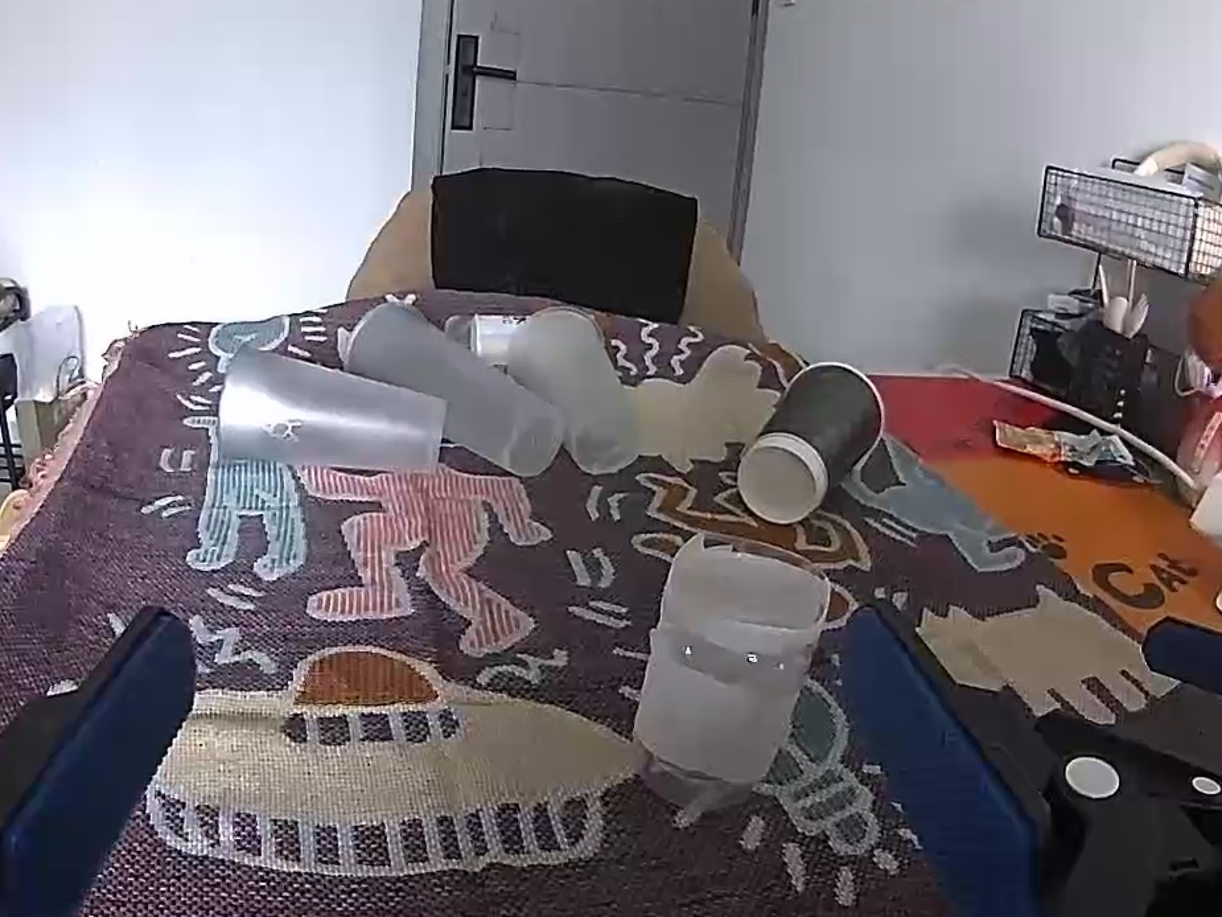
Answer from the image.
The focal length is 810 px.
Please tell me whether the patterned purple cloth or the cup at <283, 410> is farther from the camera. Use a full sentence.
=> Of the patterned purple cloth and the cup at <283, 410>, the camera is farther from the cup.
For my lab report, what is the width of the cup at <283, 410>? No need to be exact. Use a full sentence.
=> The cup at <283, 410> has a width of 3 inches.
Estimate the physical length of the cup at <283, 410> from the picture. No need to be exact. Use a full sentence.
=> The maximum extent of the cup at <283, 410> is roughly 6 inches.
